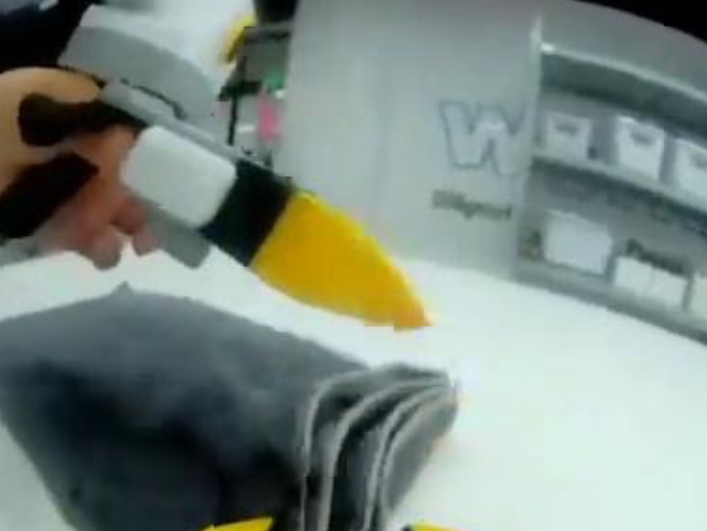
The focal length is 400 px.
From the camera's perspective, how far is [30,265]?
51.7cm

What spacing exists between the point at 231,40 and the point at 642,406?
42.7 cm

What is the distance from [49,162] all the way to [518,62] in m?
2.765

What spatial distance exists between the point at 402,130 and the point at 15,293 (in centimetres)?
252.4

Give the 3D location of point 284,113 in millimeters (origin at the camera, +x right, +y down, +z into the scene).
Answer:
(-472, -1108, 2690)

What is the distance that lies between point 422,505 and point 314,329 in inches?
9.29

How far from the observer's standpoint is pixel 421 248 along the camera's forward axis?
2.651 meters

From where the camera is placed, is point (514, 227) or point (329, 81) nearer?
point (514, 227)

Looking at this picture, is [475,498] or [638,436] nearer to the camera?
[475,498]

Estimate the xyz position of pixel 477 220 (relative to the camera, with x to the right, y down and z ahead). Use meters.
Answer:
(0.793, -0.310, 2.484)

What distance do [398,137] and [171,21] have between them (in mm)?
2632

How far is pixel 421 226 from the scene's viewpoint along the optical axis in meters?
2.632

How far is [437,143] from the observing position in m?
2.523

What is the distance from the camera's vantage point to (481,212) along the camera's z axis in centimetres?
246.8

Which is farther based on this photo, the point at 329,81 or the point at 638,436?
the point at 329,81

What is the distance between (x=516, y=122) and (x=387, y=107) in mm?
848

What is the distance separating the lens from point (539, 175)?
7.474ft

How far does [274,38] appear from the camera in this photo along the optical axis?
3.378 m

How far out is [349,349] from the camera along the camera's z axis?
33.7 centimetres

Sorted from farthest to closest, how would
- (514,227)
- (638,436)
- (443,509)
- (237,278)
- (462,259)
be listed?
(462,259) → (514,227) → (237,278) → (638,436) → (443,509)

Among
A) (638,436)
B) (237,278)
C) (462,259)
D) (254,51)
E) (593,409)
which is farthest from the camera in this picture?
(254,51)

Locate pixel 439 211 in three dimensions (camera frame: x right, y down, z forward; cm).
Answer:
(56.4, -36.9, 257.2)

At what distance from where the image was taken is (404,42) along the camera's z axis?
247.9 cm
